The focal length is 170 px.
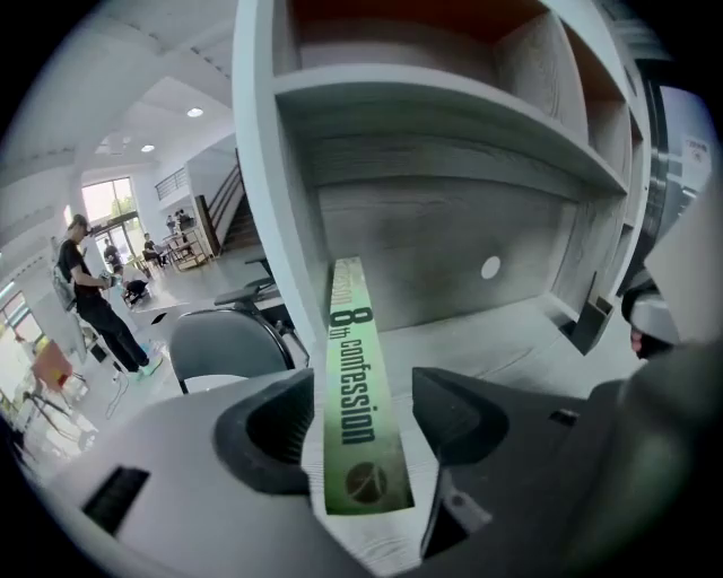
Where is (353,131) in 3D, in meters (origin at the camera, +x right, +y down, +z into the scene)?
(-0.012, -0.166, 0.141)

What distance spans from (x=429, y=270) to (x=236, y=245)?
3.755 m

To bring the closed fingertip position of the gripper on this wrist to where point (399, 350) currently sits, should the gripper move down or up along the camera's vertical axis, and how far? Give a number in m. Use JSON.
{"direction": "down", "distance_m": 0.054}

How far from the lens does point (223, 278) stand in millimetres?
1742

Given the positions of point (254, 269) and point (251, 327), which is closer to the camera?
point (251, 327)

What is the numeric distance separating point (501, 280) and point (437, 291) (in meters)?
0.147

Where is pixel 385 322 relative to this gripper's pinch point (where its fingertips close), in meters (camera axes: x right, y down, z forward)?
(0.031, 0.009, 0.193)

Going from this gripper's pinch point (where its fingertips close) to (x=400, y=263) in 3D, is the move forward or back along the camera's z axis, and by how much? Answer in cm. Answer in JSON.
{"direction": "forward", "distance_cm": 13.1}

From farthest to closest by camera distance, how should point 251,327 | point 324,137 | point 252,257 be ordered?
point 252,257 > point 251,327 > point 324,137

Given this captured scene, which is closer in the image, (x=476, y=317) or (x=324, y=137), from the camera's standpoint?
(x=324, y=137)

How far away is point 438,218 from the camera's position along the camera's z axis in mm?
211

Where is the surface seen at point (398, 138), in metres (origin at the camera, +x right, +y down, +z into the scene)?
(0.038, -0.167, 0.151)

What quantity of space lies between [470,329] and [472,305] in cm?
5.0

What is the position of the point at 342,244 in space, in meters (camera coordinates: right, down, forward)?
(-0.028, -0.057, 0.215)

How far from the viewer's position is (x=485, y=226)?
0.223 meters

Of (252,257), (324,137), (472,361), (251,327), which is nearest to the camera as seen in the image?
(324,137)

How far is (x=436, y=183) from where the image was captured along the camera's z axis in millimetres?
186

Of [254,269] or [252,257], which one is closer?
[252,257]

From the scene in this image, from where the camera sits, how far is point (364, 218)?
20.1 cm

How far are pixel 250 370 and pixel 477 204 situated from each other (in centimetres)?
52.9

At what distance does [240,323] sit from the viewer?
0.302 metres

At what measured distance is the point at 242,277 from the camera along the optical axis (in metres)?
1.697

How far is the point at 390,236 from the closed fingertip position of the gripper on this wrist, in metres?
0.165

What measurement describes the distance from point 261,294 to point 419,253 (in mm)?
842

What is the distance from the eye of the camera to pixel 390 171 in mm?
173

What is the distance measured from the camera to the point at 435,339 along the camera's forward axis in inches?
11.51

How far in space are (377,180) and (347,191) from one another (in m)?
0.038
